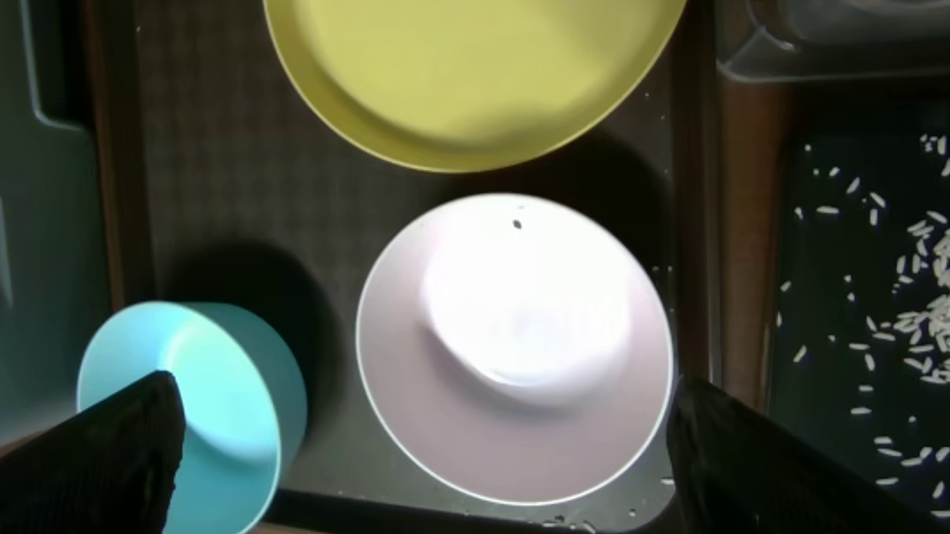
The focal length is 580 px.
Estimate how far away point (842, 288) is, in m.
0.22
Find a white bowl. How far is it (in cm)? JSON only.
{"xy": [516, 359], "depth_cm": 26.0}
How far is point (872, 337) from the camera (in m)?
0.22
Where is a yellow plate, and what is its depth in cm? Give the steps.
Pixel: (472, 13)
Endpoints: (272, 34), (669, 34)
Size in the image = 669 - 272 = 397 px
Physical size ≈ 17.2 cm
Distance = focal length * physical size / size in the image = 580 * 17.2 / 397 = 25.1 cm
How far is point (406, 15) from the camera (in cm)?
26.5
